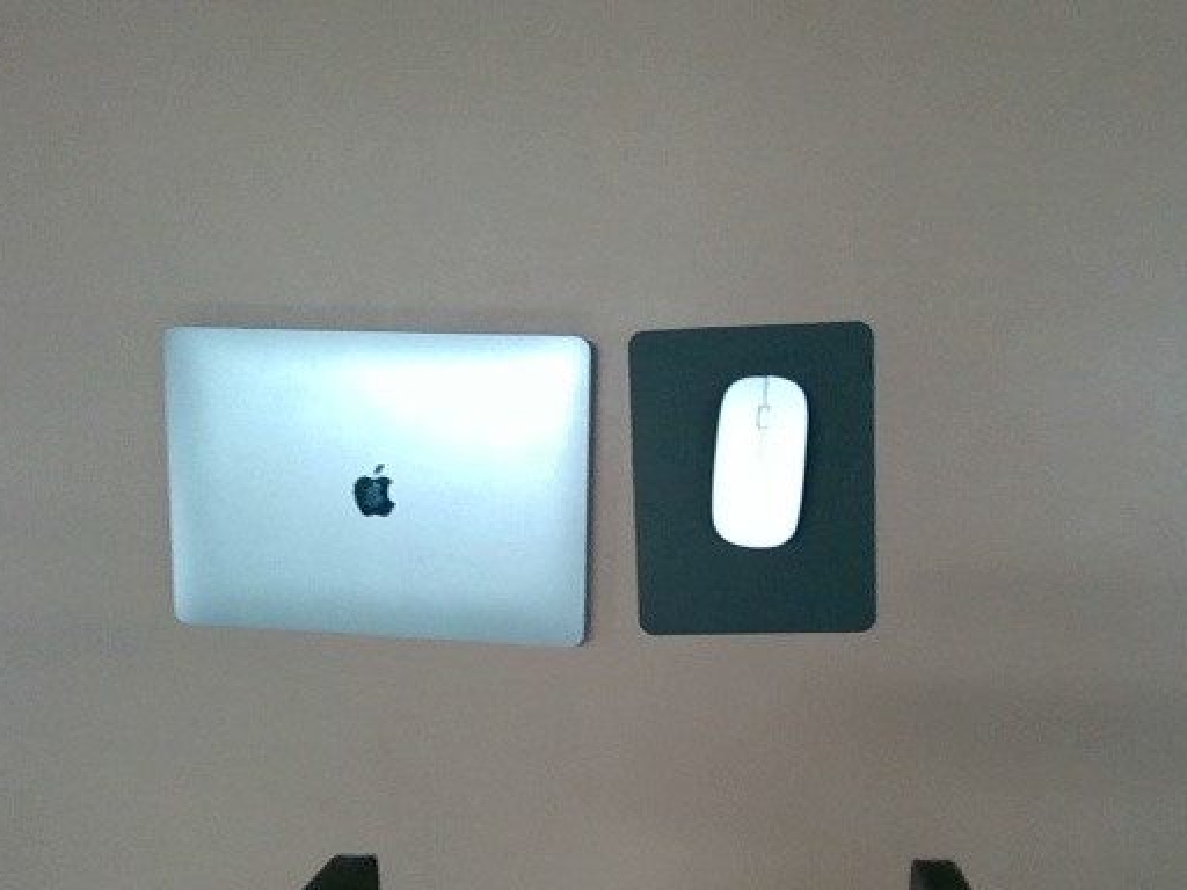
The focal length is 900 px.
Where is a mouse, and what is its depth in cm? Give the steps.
Location: (763, 411)
Edges: (753, 548), (766, 377)
Apparent size = √((766 − 753)² + (548 − 377)²) = 171 px
Actual size ≈ 11.3 cm
Depth = focal length × actual size ÷ apparent size = 900 × 11.3 ÷ 171 = 59.5 cm
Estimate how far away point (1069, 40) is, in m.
0.564
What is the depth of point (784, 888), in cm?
64.8
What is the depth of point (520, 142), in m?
0.597
